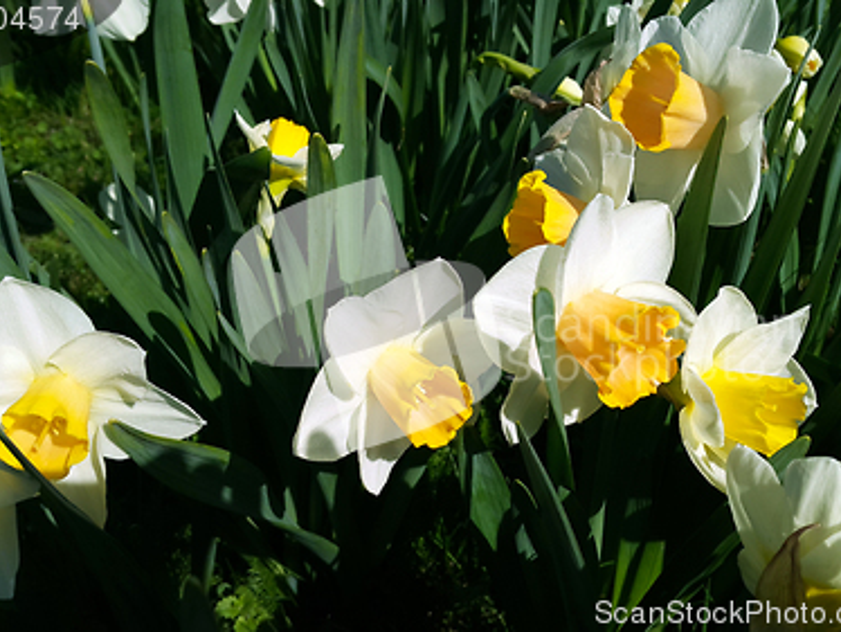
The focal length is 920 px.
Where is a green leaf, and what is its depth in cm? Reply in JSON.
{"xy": [212, 480], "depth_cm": 33.1}
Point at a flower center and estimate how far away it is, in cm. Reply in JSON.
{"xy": [621, 345], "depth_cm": 29.3}
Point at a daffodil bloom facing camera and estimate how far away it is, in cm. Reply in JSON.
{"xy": [61, 390], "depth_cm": 31.3}
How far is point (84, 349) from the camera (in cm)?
30.8
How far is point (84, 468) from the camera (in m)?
0.321
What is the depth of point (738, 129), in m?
0.333
